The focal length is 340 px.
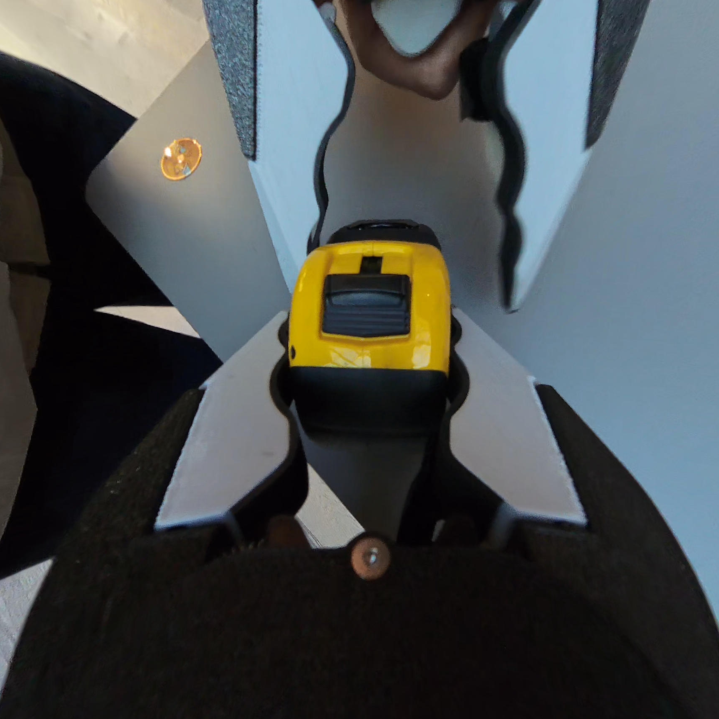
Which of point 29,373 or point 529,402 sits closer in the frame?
point 529,402

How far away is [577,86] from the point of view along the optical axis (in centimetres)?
8.8

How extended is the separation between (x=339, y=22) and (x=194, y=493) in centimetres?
27.6

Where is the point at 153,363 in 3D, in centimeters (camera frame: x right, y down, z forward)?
(-17.7, 0.1, 29.9)

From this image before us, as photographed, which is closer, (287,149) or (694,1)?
(287,149)

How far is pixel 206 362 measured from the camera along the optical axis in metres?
0.341

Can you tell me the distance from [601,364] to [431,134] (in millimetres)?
162

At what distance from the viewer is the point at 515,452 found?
0.072 m

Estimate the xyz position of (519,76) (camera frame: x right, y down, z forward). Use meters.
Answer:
(0.044, -0.078, 0.087)

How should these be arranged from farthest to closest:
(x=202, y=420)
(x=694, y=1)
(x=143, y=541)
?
(x=694, y=1), (x=202, y=420), (x=143, y=541)

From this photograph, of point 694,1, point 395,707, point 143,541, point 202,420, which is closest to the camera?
point 395,707

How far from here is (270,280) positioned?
21.4 cm

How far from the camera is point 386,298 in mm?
95

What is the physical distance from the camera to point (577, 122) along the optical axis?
93 mm

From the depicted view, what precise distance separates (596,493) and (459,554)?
0.105 ft

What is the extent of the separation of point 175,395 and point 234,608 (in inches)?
11.59

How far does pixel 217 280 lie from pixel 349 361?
6.66 inches

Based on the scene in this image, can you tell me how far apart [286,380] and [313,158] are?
0.227 feet

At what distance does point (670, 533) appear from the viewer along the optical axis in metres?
0.058

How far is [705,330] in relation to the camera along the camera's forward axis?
14.7 cm

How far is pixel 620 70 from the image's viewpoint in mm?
85

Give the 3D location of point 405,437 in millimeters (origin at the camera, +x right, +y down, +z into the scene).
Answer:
(14, 23, 104)

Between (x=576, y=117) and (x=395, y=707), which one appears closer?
(x=395, y=707)
